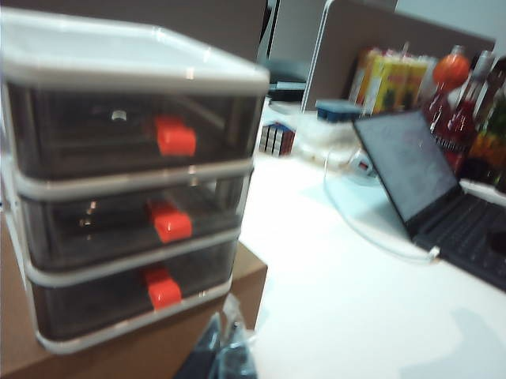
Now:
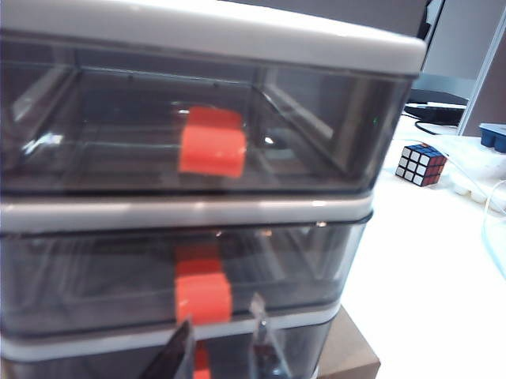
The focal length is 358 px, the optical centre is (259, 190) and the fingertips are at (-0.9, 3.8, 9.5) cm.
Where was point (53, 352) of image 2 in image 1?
[81, 277]
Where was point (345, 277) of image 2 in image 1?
[241, 210]
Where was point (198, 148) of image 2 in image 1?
[168, 140]
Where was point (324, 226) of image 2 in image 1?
[228, 180]
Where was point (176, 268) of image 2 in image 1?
[149, 213]
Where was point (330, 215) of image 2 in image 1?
[232, 172]
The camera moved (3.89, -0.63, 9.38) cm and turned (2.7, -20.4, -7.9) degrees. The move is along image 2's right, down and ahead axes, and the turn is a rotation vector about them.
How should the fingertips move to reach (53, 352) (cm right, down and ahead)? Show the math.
In image 1: (81, 277)
Lens distortion: small
Corrected for the turn = (81, 277) rotated by (-2.7, 20.4, 7.9) degrees = (210, 270)
Shift in x = 210 - 53 = 157 px
Pixels from centre = 210 - 259 = -49 px
Depth = (focal length · move right - pixels from centre · move ahead) / shift = (358 · 3.89 - (-49) · 9.38) / 157 = (1392.62 - (-459.62)) / 157 = 1852.24 / 157 = 11.8 cm
Right of the camera = (x - centre x) · depth / focal length = (53 - 259) · 11.8 / 358 = -6.8 cm
Down from the camera = (y - centre y) · depth / focal length = (352 - 190) · 11.8 / 358 = 5.3 cm
From the fingertips = (right, down, depth) - fingertips = (-6.8, 5.3, 11.8) - (-0.9, 3.8, 9.5) = (-5.9, 1.5, 2.3) cm
Between the fingers? no
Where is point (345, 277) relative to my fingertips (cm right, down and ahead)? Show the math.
In image 1: (241, 210)
Lens distortion: small
Corrected for the turn = (241, 210) rotated by (-2.7, 20.4, 7.9) degrees = (368, 235)
Shift in y = 235 - 277 = -42 px
Pixels from centre = 235 - 190 = 45 px
Depth = (focal length · move down - pixels from centre · move ahead) / shift = (358 · (-0.63) - 45 · 9.38) / (-42) = (-225.54 - 422.1) / (-42) = -647.64 / (-42) = 15.4 cm
Right of the camera = (x - centre x) · depth / focal length = (345 - 259) · 15.4 / 358 = 3.7 cm
Down from the camera = (y - centre y) · depth / focal length = (277 - 190) · 15.4 / 358 = 3.7 cm
From the fingertips = (right, down, depth) - fingertips = (3.7, 3.7, 15.4) - (-0.9, 3.8, 9.5) = (4.6, -0.1, 5.9) cm
Between the fingers? no
